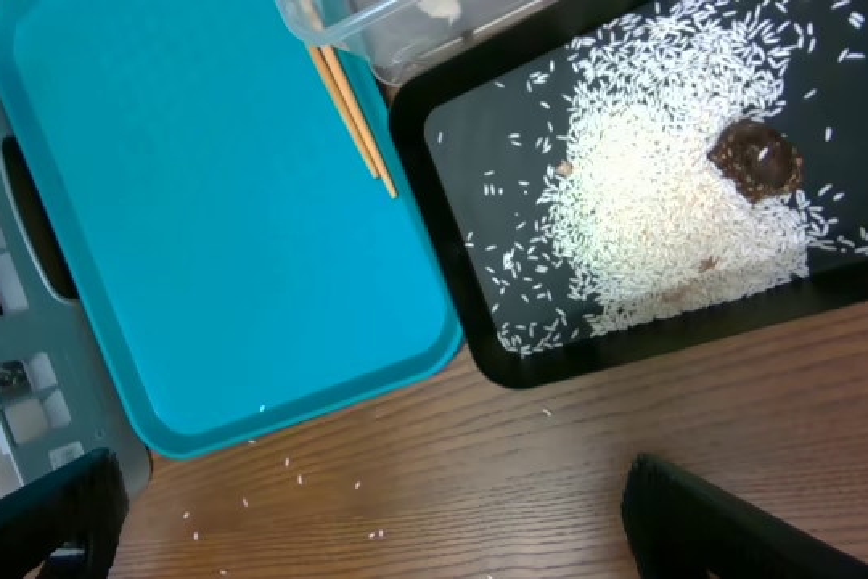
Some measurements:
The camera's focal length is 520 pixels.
Question: How far off is the black tray located at (849, 280) from the hand's fingertips?
Answer: 289 mm in a straight line.

Question: How far is the brown food scrap located at (756, 158) from where the fingertips are?
Answer: approx 268 mm

Question: The teal tray located at (253, 262) right of the gripper? True or false?
Answer: false

Question: What's the distance to the teal tray located at (253, 262) from the camera position?
Answer: Close to 389 mm.

